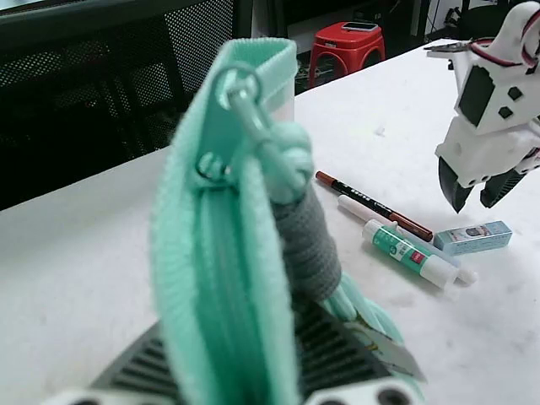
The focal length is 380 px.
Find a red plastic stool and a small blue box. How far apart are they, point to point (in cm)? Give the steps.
Red plastic stool: at (351, 46), depth: about 178.9 cm
Small blue box: at (492, 235), depth: about 32.8 cm
Offset in the image plane: about 78.5 cm
Depth offset = 178.9 - 32.8 = 146.1 cm
Distance = sqrt(offset in the image plane^2 + depth offset^2) = sqrt(78.5^2 + 146.1^2) = 165.9 cm
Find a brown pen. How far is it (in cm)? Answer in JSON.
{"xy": [415, 228], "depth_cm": 35.8}
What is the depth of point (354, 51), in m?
1.787
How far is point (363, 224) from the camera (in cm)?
38.4
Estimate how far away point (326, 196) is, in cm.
42.5
